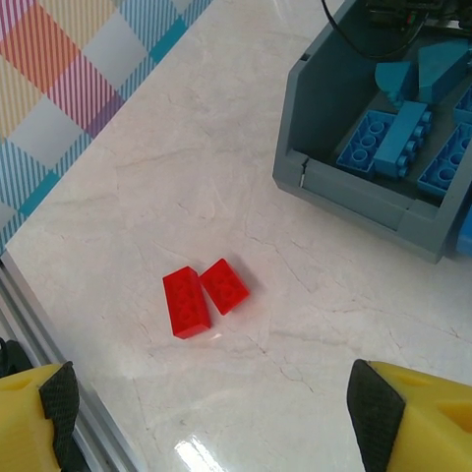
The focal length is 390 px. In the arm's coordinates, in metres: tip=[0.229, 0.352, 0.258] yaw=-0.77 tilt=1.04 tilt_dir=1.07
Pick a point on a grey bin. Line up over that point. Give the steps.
Grey bin: at (331, 88)
Where the gripper would land: (351, 432)
Gap right in the picture ≈ 0.044 m, ignoring height (the point only appears left of the landing spot because of the viewpoint)
Gap up in the picture ≈ 0.262 m
Picture right, in the arm's axes = (cos(yaw), sin(yaw)) = (cos(-0.77), sin(-0.77)) = (0.718, -0.696)
Picture up, in the arm's axes = (-sin(yaw), cos(yaw)) = (0.696, 0.718)
Move = gap right × picture right + gap up × picture up = 0.044 × (0.718, -0.696) + 0.262 × (0.696, 0.718) = (0.214, 0.157) m
Target = tip + move = (0.229, 0.352) + (0.214, 0.157) = (0.443, 0.509) m
Distance to move = √(0.214² + 0.157²) = 0.265 m
Lined up before the move (within 0.02 m)? 0.265 ≥ 0.02, so no
